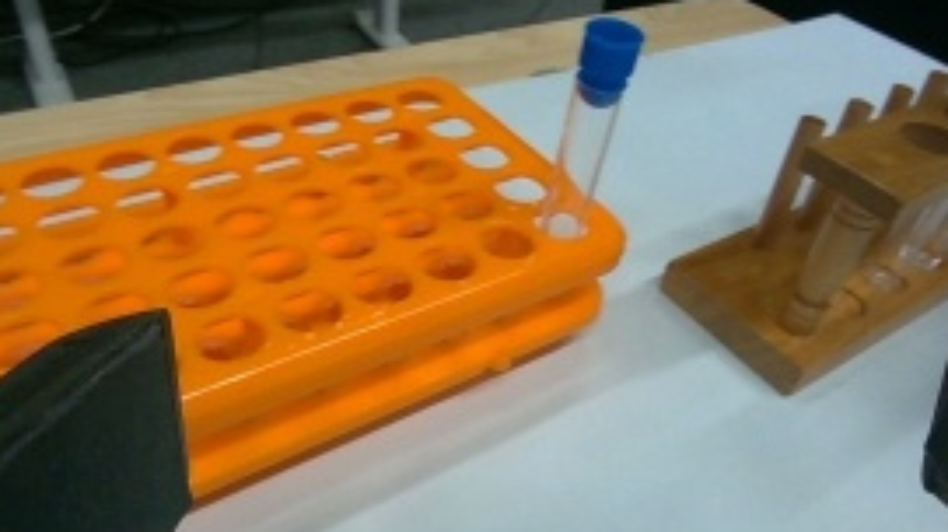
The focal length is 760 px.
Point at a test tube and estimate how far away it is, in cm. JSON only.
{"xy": [613, 40], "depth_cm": 20.0}
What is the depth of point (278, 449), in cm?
21.2
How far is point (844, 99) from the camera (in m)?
0.46
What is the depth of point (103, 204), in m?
0.23
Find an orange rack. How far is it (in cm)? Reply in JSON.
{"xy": [316, 222], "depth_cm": 23.9}
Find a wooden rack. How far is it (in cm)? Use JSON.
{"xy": [806, 285], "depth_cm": 26.5}
